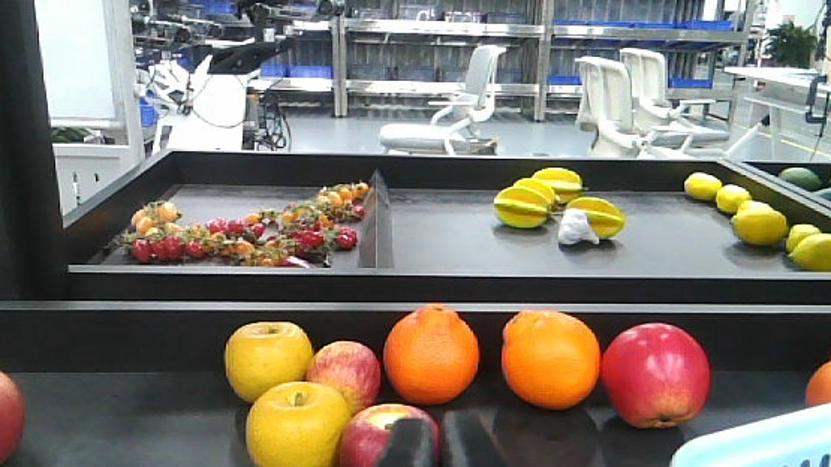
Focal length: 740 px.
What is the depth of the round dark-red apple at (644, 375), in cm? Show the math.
Actual size ≈ 9.3 cm
Edge pixels: (601, 375), (710, 375)
Size in the image = 710 - 601 = 109 px
Depth = focal length * actual size / size in the image = 740 * 9.3 / 109 = 63.1 cm
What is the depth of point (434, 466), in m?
0.106
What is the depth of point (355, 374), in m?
0.656
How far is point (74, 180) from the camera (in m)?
1.353
